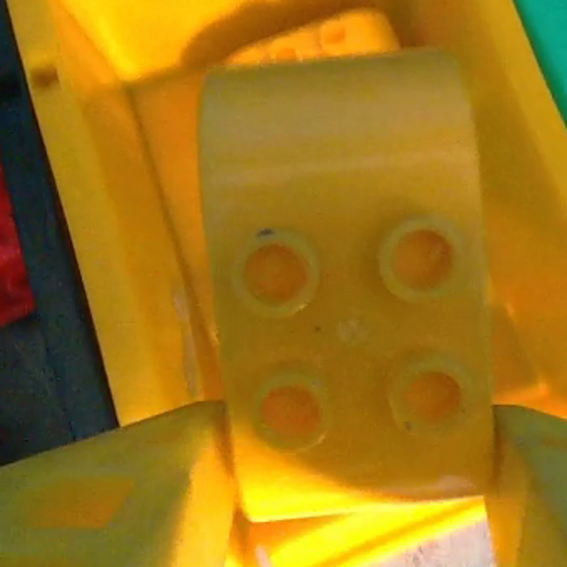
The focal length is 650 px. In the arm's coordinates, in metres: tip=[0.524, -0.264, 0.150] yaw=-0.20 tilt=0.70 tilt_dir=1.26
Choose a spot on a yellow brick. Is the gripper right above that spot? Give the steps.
Yellow brick: pixel (350, 251)
Where the gripper would land: (358, 438)
Gap right in the image ≈ -0.003 m
Gap up in the image ≈ 0.024 m
Image right, in the arm's axes = (cos(yaw), sin(yaw)) = (cos(-0.20), sin(-0.20)) = (0.980, -0.199)
Image up, in the arm's axes = (-sin(yaw), cos(yaw)) = (0.199, 0.980)
Move = gap right × image right + gap up × image up = -0.003 × (0.980, -0.199) + 0.024 × (0.199, 0.980) = (0.002, 0.024) m
Goal = tip + move = (0.524, -0.264) + (0.002, 0.024) = (0.526, -0.240) m
Length of the move = √(0.002² + 0.024²) = 0.024 m
Lined up (within 0.02 m)? 0.024 ≥ 0.02, so no
